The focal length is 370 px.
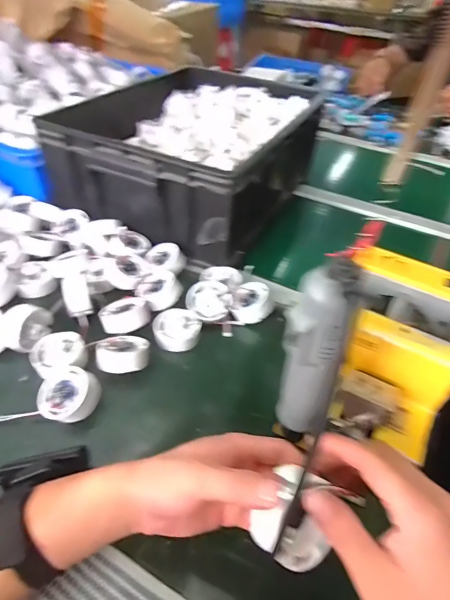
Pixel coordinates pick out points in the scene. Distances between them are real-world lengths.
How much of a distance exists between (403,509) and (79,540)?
0.734 feet

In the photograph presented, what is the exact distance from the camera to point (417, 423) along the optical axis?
32.6 centimetres

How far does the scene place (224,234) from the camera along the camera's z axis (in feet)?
1.75

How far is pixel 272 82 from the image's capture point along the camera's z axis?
140.4 cm

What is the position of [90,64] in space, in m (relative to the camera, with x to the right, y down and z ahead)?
(-0.269, -0.473, 0.748)

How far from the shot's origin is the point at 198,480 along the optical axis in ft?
0.78

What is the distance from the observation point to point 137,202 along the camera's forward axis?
60.1cm

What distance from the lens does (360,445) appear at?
250 millimetres

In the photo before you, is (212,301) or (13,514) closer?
(13,514)

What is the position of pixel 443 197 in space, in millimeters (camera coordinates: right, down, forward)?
(560, -263, 954)

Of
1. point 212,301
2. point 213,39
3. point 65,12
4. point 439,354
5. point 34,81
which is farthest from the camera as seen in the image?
point 213,39

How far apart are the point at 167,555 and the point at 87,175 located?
1.680 feet

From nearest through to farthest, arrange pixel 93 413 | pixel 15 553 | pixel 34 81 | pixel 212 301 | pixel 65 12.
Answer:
pixel 15 553, pixel 93 413, pixel 212 301, pixel 34 81, pixel 65 12

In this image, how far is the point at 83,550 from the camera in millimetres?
278

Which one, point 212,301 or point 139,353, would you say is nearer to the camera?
point 139,353

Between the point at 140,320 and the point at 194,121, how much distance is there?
45.7 centimetres

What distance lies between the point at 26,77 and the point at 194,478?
797mm

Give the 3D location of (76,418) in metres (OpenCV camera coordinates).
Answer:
(-0.153, 0.123, 0.385)

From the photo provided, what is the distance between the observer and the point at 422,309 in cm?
37.1

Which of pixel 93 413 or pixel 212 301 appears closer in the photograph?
pixel 93 413

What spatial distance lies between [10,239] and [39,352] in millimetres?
237

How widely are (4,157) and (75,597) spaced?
0.65 meters

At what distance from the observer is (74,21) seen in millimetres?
1122
